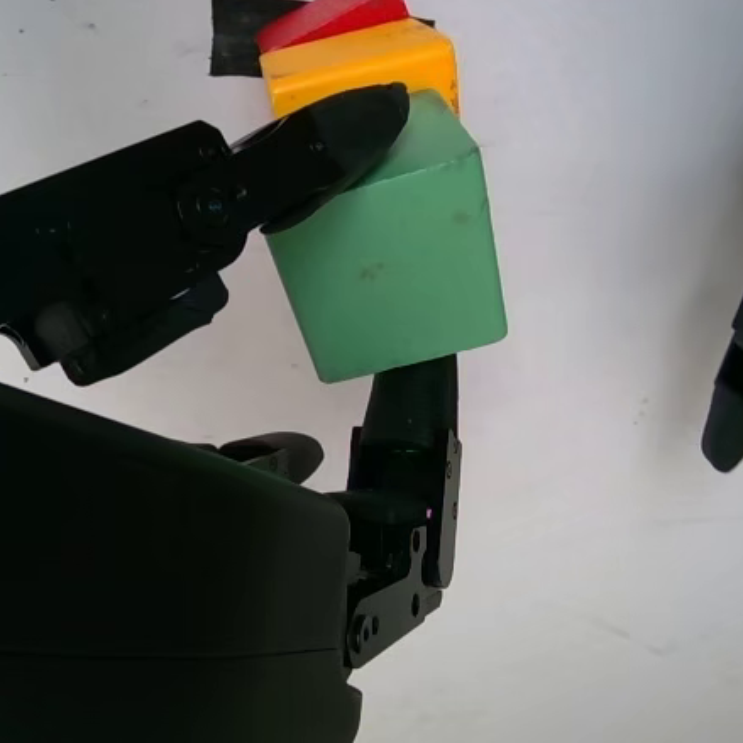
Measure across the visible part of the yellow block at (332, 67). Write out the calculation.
Real size ~ 5.3 cm
Edge pixels: (261, 69), (456, 65)
Size in the image = sqrt((456 - 261)**2 + (69 - 65)**2) = 195 px
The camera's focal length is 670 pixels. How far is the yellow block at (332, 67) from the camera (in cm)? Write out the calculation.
Distance = focal length * real size / size in the image = 670 * 5.3 / 195 = 18.2 cm
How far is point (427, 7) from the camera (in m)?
0.25
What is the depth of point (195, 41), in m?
0.25
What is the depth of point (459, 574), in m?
0.44
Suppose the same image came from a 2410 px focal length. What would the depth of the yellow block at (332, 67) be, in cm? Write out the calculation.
Distance = focal length * real size / size in the image = 2410 * 5.3 / 195 = 65.5 cm
